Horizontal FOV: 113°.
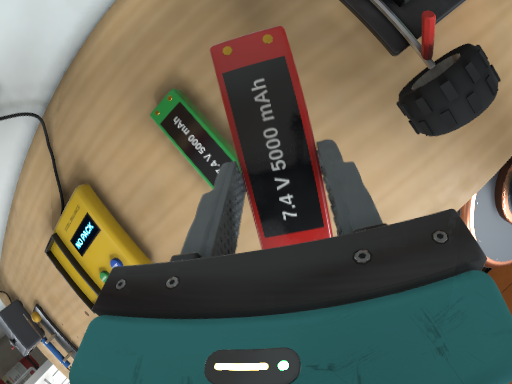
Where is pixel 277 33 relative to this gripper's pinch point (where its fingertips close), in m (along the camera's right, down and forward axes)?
(-0.002, -0.073, -0.024)

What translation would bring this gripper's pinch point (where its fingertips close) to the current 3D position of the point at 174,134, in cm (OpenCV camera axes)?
(-10.8, -5.1, 13.5)

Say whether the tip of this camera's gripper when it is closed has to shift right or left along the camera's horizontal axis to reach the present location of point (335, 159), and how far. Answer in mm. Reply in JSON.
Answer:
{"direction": "right", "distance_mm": 24}

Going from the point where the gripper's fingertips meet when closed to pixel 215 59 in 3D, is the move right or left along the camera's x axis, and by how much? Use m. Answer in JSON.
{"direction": "left", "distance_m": 0.037}

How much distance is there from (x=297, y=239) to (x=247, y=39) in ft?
0.40

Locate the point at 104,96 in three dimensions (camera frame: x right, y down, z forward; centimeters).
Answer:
(-21.9, -13.8, 31.5)

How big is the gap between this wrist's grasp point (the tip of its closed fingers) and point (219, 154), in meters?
0.14

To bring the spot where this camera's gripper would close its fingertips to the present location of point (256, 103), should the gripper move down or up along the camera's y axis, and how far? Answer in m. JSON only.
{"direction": "up", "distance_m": 0.034}

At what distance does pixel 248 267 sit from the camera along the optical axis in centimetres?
6.5

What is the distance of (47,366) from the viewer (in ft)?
2.27

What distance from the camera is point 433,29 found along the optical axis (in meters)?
0.12

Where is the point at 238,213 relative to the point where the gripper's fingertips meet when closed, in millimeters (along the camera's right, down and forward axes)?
(-23, 27, -18)

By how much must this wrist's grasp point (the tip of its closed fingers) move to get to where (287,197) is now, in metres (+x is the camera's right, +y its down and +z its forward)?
(0.004, 0.019, -0.001)

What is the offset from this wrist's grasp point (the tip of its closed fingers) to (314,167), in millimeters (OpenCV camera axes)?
(19, 2, -8)

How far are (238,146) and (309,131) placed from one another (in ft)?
0.14

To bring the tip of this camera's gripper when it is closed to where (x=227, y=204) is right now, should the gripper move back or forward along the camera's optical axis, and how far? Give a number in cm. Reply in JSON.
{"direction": "back", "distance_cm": 3.1}

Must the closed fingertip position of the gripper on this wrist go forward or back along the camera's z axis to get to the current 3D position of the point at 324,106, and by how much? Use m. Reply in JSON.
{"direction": "forward", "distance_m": 0.122}

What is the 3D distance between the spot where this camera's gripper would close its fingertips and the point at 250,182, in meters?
0.02

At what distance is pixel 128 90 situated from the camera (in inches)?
12.09
